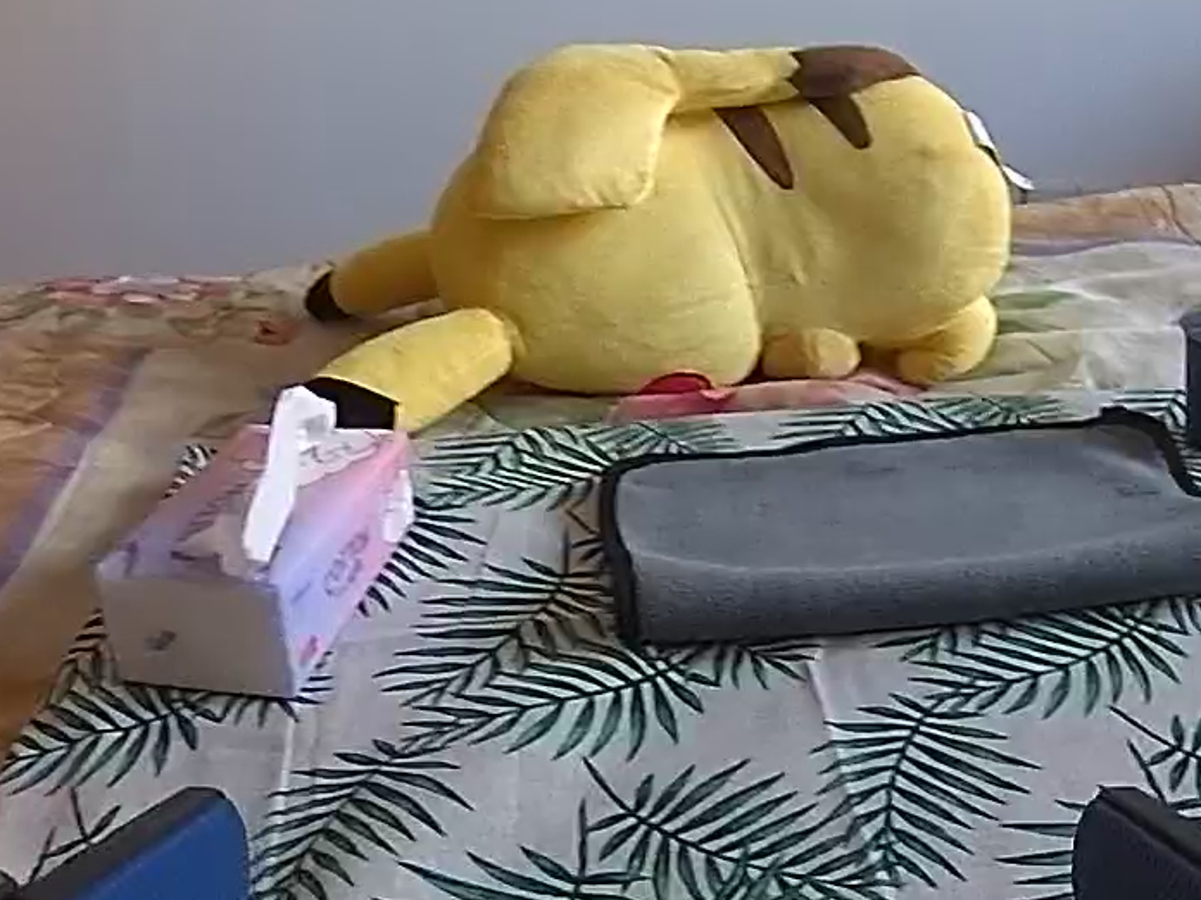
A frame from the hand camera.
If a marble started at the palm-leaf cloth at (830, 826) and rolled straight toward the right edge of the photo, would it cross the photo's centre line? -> no
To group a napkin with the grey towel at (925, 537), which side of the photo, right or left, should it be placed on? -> right
